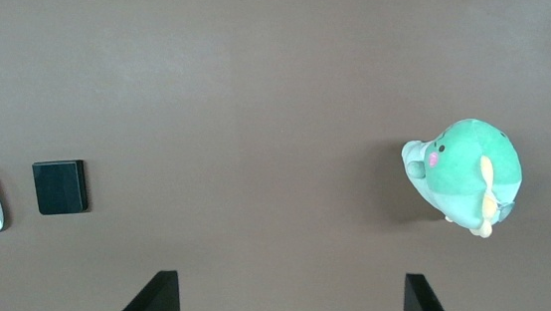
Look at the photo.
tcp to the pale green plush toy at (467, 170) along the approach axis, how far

Something like 0.244 metres.

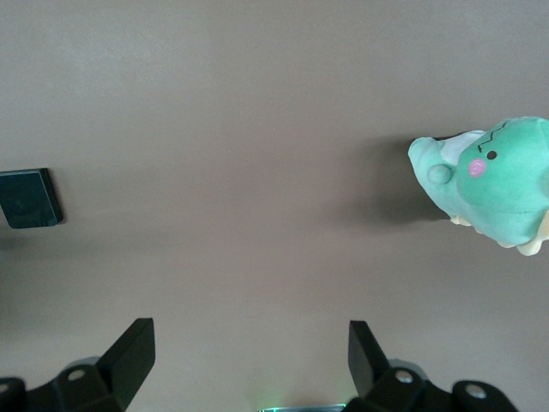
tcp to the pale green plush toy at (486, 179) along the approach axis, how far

Something like 0.152 metres.

